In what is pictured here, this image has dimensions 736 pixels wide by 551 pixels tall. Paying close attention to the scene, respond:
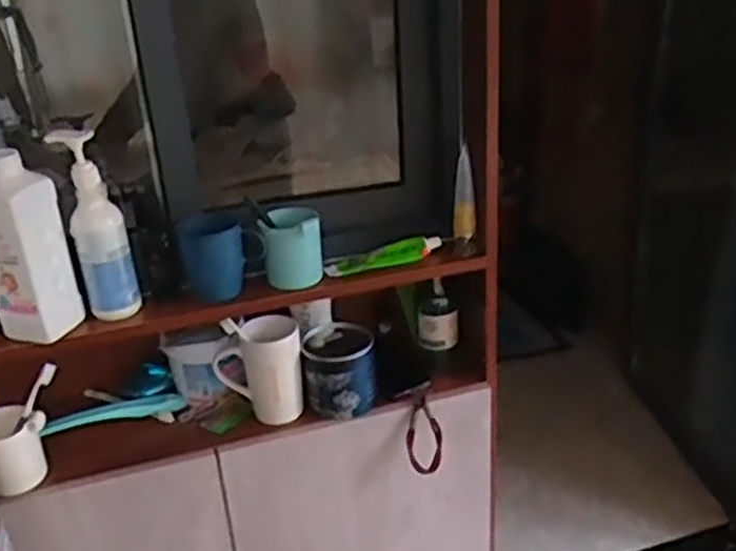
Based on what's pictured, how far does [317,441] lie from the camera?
1.150 metres

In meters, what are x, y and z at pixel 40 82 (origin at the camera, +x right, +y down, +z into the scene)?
(-1.019, -0.602, 2.460)

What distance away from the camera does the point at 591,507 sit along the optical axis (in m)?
2.061

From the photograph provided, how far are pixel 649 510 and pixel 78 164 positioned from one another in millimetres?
1736

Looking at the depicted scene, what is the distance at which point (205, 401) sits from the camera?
120.6 centimetres

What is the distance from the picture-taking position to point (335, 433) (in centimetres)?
115.5

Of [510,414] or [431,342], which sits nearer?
[431,342]

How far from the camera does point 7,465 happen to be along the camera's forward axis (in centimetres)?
105.5

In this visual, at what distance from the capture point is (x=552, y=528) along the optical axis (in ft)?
6.513

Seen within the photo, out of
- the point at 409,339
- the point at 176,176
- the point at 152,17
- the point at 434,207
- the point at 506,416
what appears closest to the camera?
the point at 152,17

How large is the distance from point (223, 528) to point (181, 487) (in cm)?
10.6

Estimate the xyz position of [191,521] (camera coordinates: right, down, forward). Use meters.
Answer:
(-0.260, 0.362, 1.156)

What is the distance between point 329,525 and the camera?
123.1 centimetres

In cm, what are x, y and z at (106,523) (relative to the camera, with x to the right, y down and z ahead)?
(-36.9, 35.0, 111.2)

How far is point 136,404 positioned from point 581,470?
4.551 ft

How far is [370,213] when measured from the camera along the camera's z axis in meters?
1.209

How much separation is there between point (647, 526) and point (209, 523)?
4.272 feet

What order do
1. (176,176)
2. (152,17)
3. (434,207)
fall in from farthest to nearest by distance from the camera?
(434,207)
(176,176)
(152,17)

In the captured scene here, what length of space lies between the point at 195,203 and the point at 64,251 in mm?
182

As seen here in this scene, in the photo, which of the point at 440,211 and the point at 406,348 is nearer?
the point at 440,211

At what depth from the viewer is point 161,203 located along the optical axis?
42.48 inches

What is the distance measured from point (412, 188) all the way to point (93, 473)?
61.3 centimetres

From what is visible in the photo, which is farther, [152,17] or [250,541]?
[250,541]
